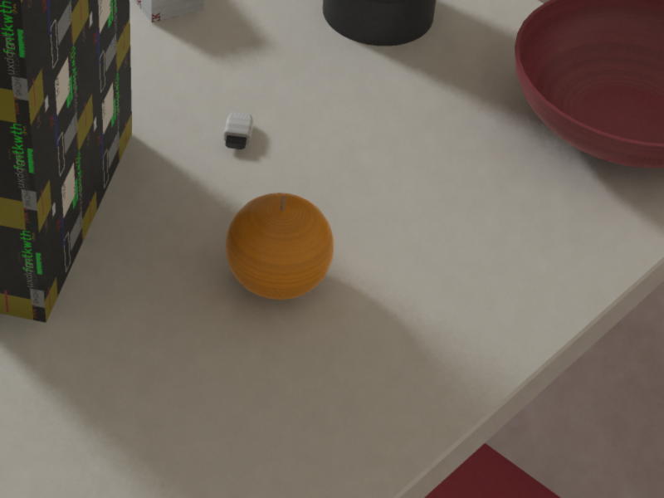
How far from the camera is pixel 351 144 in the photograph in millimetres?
1113

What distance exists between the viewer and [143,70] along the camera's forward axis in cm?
115.4

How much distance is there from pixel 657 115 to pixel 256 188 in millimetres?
310

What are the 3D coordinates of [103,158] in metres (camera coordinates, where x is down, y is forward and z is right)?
(-0.060, 1.034, -0.152)

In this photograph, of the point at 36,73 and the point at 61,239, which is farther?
the point at 61,239

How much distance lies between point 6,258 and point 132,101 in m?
0.229

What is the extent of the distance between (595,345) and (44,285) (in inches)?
32.68

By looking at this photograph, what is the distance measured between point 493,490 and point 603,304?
2.734 feet

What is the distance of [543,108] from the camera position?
1.082m

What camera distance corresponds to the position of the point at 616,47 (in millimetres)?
1192

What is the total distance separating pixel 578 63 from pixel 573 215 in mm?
159

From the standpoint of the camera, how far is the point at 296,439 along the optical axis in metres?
0.920

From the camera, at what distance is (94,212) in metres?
1.037

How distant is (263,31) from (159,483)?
0.434 metres

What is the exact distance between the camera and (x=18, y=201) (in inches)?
35.43

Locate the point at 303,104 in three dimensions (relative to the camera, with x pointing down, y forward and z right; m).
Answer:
(-0.105, 1.140, -0.021)

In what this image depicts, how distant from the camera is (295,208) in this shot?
38.17 inches

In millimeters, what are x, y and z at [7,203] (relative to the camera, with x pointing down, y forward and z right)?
(-26, 903, -188)

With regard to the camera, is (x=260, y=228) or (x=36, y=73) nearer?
(x=36, y=73)

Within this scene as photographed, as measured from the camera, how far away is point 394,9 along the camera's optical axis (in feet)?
3.853
